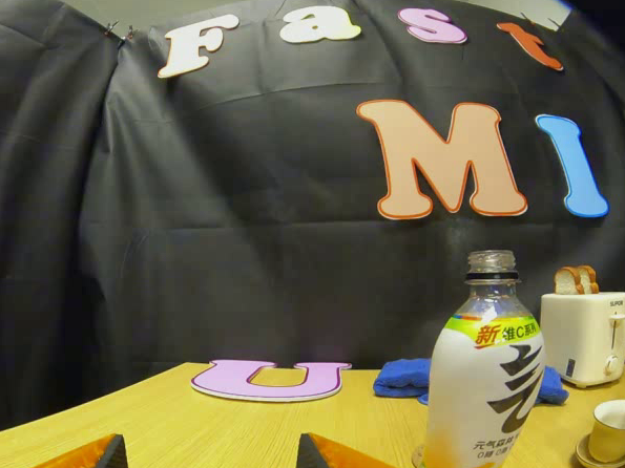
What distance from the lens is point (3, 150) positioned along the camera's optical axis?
0.536 m

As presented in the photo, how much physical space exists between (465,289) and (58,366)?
1.000 meters

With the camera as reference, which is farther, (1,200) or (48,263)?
(48,263)

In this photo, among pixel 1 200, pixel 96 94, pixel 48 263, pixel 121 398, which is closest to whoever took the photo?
pixel 121 398

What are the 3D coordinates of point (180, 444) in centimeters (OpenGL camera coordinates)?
(-13.7, -26.8, -28.7)

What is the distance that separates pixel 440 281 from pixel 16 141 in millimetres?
1094

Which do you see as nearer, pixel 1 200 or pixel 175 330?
pixel 1 200

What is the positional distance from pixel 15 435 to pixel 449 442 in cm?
45.1

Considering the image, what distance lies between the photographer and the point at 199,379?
0.563 metres

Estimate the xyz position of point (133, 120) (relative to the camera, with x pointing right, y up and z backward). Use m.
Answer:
(-0.535, 0.446, -0.924)

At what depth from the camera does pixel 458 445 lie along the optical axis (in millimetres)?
136

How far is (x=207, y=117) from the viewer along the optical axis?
89.4cm

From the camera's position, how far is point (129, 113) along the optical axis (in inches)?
36.56

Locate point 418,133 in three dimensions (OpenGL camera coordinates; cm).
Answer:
(26.1, 27.2, -74.5)

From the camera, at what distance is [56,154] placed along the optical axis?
70.6cm

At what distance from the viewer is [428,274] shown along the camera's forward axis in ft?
2.417

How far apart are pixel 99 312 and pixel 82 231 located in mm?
259

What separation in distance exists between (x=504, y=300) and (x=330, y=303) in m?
0.633

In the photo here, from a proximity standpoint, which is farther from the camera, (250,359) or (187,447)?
(250,359)

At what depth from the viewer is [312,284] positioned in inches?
30.67

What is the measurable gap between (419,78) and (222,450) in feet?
3.235

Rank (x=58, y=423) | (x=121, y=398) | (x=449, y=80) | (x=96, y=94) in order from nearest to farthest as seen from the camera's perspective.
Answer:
(x=58, y=423) < (x=121, y=398) < (x=449, y=80) < (x=96, y=94)

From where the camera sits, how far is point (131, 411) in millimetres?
367
